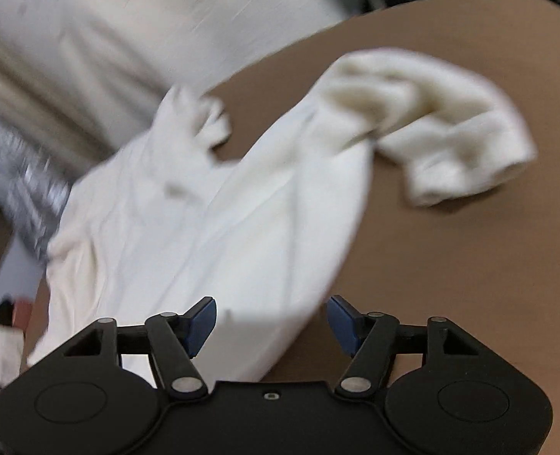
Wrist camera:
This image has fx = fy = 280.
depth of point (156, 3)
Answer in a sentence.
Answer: Point (156, 3) is at a depth of 20.0in.
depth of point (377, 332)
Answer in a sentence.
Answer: Point (377, 332) is at a depth of 3.2in.
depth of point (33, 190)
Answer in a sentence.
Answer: Point (33, 190) is at a depth of 35.6in.
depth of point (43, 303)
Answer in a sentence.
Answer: Point (43, 303) is at a depth of 20.3in.
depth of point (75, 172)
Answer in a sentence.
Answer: Point (75, 172) is at a depth of 41.6in.
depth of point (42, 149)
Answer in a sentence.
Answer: Point (42, 149) is at a depth of 36.4in.
